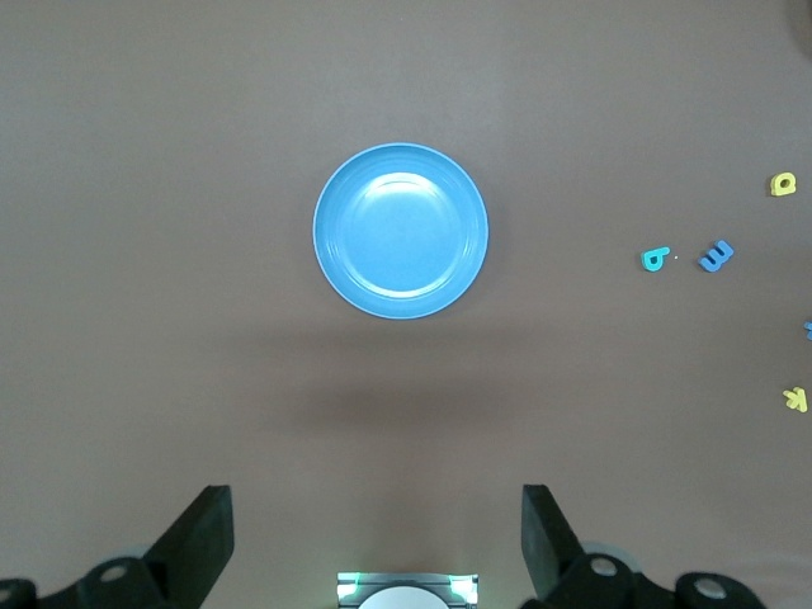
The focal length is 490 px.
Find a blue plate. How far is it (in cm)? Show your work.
Position in the image: (401, 218)
Opposite edges: (400, 144), (400, 319)
Size in pixels = 319 - 144 = 175 px
Actual size ≈ 19.7 cm
Distance = focal length * actual size / size in pixels = 490 * 19.7 / 175 = 55.2 cm
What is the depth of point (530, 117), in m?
0.556
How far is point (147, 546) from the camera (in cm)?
65.9
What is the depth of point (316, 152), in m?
0.560
